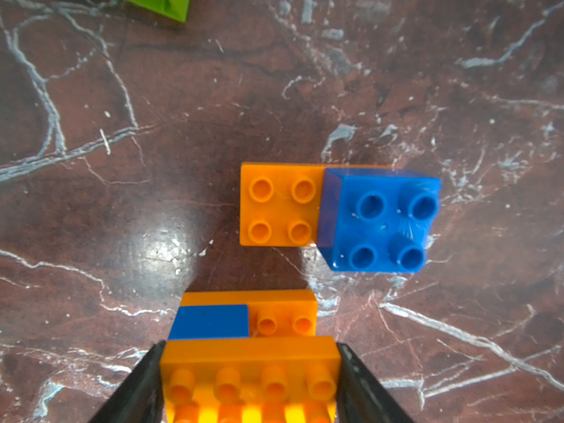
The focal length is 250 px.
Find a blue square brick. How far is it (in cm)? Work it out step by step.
Location: (199, 321)
Endpoints: (172, 323), (248, 320)
Size in pixels = sqrt((248 - 172)**2 + (323 - 320)**2) = 76 px
Real size ~ 3.2 cm
Distance = focal length * real size / size in pixels = 250 * 3.2 / 76 = 10.5 cm
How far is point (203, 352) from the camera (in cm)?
8.6
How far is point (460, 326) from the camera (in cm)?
13.1
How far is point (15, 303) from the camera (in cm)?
12.1
